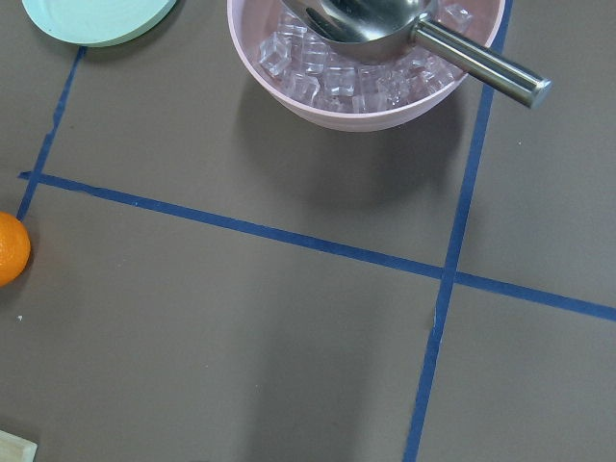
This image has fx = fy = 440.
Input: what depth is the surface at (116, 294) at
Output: Approximately 0.404 meters.
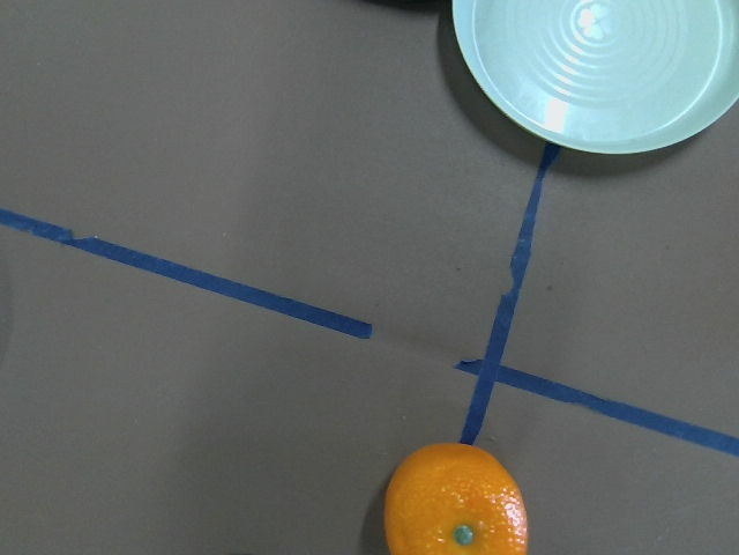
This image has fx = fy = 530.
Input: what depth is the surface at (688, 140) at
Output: Approximately 0.312 meters.
